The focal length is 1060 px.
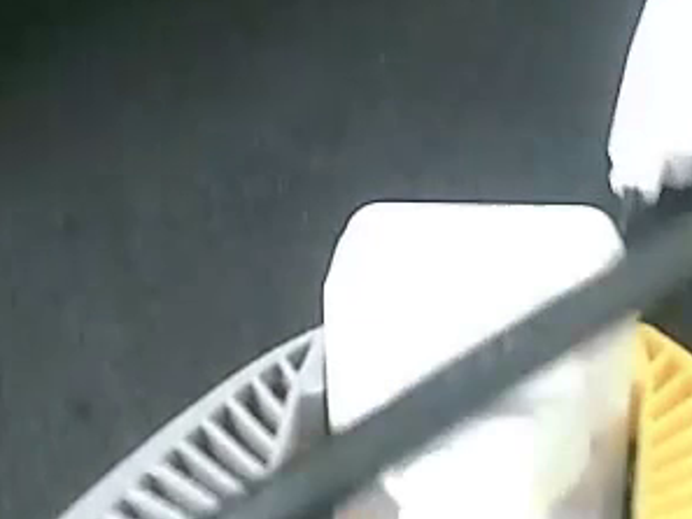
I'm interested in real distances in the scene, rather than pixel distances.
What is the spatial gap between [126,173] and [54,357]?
47mm

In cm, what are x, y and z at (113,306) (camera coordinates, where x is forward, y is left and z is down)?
(25.2, 5.4, 1.1)

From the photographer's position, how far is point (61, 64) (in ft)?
0.944

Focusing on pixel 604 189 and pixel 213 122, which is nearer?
pixel 604 189

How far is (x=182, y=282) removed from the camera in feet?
0.813

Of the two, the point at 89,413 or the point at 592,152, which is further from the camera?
the point at 89,413

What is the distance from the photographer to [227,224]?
0.249 metres

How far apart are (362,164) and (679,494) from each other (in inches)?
5.89

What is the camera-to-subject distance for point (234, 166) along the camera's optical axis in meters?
0.255

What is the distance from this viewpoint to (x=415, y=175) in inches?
9.29

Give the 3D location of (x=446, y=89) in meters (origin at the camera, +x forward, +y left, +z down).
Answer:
(0.242, -0.023, -0.039)

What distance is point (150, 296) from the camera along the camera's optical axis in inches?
9.83

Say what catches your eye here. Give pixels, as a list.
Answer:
- black cable (644, 268)
- white plug block (474, 468)

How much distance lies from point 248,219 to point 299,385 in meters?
0.137

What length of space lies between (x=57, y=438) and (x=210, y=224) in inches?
2.28

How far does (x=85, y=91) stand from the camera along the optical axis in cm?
28.1

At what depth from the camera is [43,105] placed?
284 mm

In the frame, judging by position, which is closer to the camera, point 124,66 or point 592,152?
point 592,152
